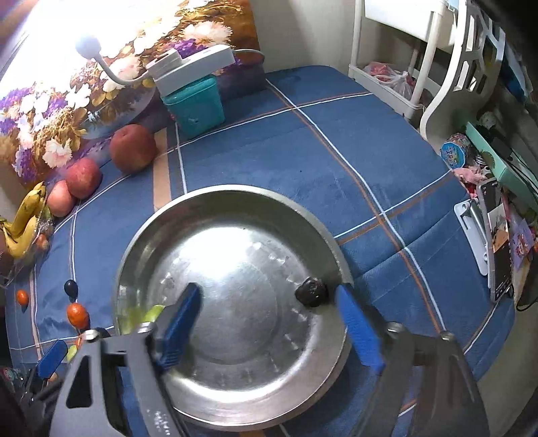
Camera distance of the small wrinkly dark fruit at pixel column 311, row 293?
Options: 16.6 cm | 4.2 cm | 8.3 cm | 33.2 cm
16.6 cm
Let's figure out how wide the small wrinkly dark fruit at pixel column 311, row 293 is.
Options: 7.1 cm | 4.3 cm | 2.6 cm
2.6 cm
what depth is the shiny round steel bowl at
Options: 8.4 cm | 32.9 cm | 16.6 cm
16.6 cm
